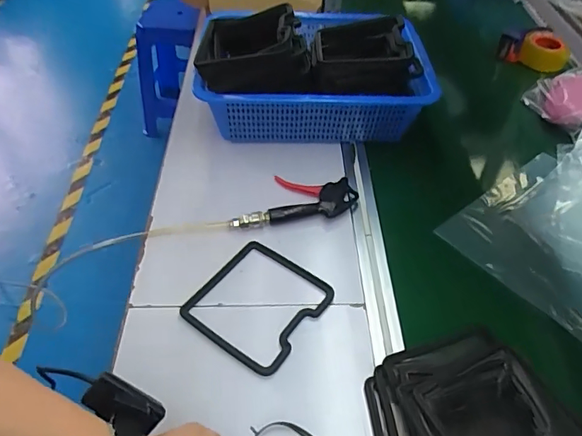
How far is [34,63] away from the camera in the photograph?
2.058m

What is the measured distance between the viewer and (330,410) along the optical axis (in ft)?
1.754

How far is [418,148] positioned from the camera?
4.673 ft

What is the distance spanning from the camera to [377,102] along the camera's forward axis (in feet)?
2.415

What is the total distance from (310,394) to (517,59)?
2.931 feet

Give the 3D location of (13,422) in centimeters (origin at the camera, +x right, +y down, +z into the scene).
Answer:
(-20.2, 14.9, 36.1)

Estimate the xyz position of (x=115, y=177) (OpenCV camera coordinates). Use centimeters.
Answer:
(-62.8, -14.8, 174.9)

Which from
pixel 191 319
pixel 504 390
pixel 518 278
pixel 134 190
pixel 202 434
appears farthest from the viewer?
pixel 134 190

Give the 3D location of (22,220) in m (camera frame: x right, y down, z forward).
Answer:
(-0.843, 0.006, 1.543)

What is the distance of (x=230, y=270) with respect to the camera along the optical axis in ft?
2.134

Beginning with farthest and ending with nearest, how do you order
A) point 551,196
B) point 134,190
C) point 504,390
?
point 134,190, point 551,196, point 504,390

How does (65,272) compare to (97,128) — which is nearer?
(65,272)

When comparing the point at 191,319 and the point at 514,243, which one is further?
the point at 514,243

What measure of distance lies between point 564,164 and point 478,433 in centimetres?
52.2

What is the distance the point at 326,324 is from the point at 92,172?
1.393 m

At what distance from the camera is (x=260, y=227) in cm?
70.6

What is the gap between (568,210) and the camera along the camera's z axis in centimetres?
76.2

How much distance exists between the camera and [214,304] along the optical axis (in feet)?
2.026

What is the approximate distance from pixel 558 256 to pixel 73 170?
1.622 metres

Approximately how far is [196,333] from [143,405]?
160 millimetres

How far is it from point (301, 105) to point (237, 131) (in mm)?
120

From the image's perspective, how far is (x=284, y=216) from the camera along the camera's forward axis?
27.83 inches

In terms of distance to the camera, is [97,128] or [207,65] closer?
[207,65]
